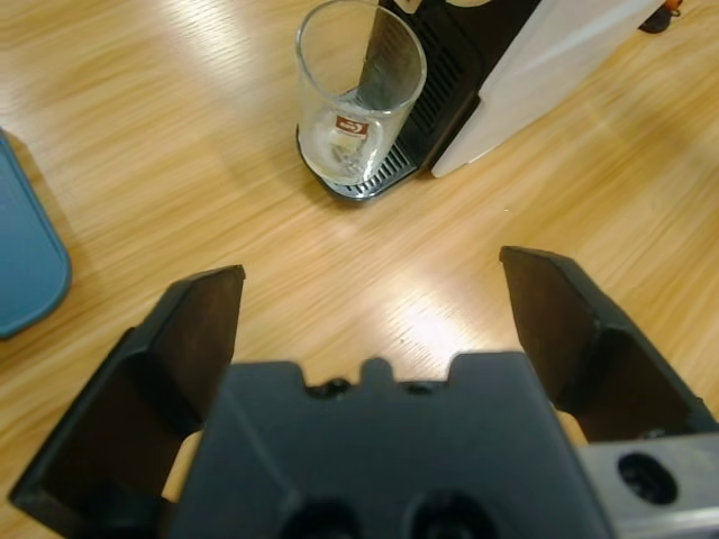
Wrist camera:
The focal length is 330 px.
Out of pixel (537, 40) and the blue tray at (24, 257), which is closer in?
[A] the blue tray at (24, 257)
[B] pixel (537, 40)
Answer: [B]
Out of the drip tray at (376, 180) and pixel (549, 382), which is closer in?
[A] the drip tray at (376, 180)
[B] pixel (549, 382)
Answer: [B]
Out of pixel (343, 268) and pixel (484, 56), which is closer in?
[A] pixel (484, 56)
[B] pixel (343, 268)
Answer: [A]
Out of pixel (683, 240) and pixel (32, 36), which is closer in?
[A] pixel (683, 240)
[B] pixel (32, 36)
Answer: [B]
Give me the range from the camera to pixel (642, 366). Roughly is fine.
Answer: 7 cm.
